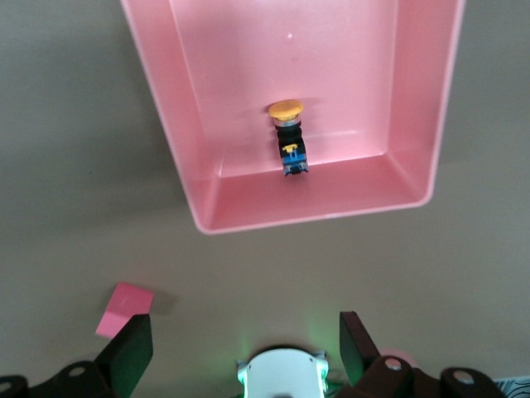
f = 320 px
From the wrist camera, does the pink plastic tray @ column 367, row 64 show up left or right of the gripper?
right
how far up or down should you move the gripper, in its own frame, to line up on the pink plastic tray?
7.2 inches up
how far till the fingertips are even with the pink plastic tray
7.7 inches
